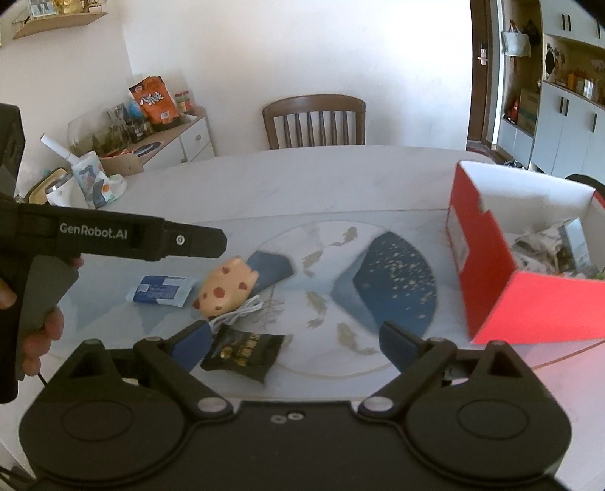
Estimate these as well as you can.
Input: Give me the depth of the spot at pixel (418, 380). No need to be exact. Reply in plain English.
Output: The spot at pixel (418, 380) has a depth from the camera of 65 millimetres.
Input: depth of the spot at pixel (521, 121)
No need to be exact. Reply in plain English.
Output: The estimated depth of the spot at pixel (521, 121) from the camera is 1802 millimetres.
Input: Please report the distance between the lens and the spot at pixel (509, 431). No need to be exact. Reply in plain English.
Output: From where the picture was taken, the spot at pixel (509, 431) is about 38 millimetres away.
Input: Calculate the distance from the spot at pixel (380, 158) to the spot at pixel (509, 431). No need to be exact. Reply in plain English.
Output: The distance of the spot at pixel (380, 158) from the spot at pixel (509, 431) is about 623 millimetres.
